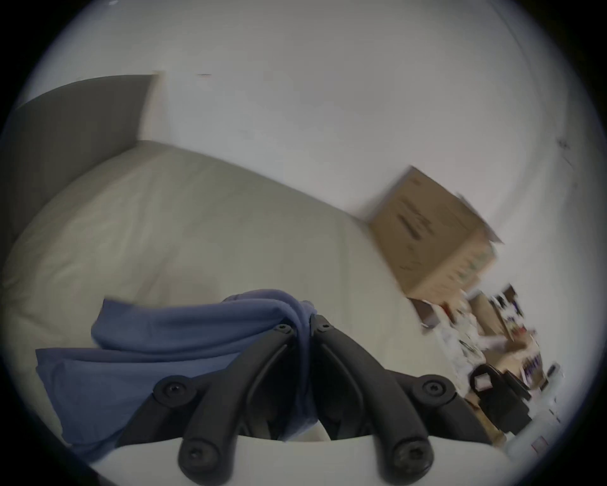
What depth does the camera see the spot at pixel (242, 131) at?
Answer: 724 mm.
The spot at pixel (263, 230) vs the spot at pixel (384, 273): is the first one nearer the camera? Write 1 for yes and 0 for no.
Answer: 1
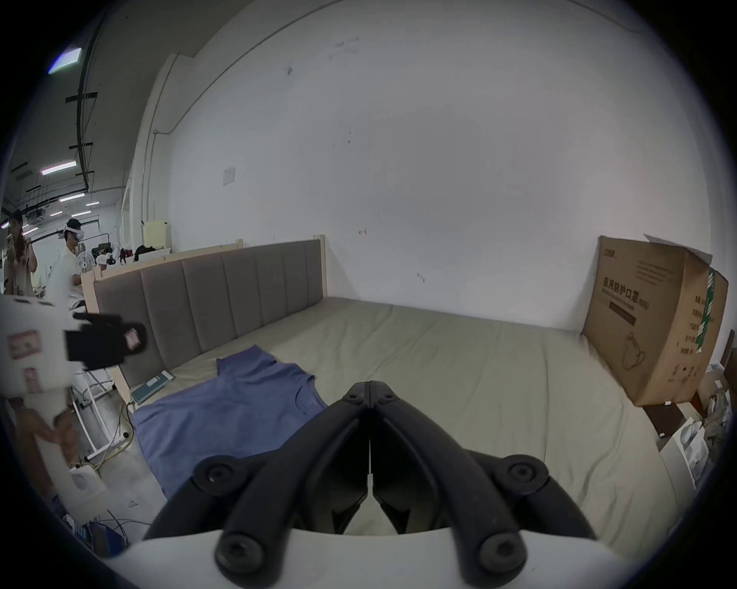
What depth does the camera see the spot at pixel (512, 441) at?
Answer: 325 mm.
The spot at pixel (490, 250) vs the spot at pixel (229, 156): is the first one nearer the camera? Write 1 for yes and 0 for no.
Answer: 1
